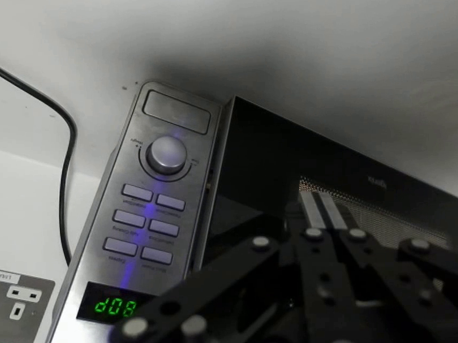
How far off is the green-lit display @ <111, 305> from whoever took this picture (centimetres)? 25.2 centimetres
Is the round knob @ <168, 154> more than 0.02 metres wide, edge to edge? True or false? true
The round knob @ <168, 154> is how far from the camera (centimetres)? 30.1 centimetres
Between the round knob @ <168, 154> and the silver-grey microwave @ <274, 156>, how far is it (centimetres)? 9.9 centimetres
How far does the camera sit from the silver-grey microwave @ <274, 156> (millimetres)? 339 millimetres
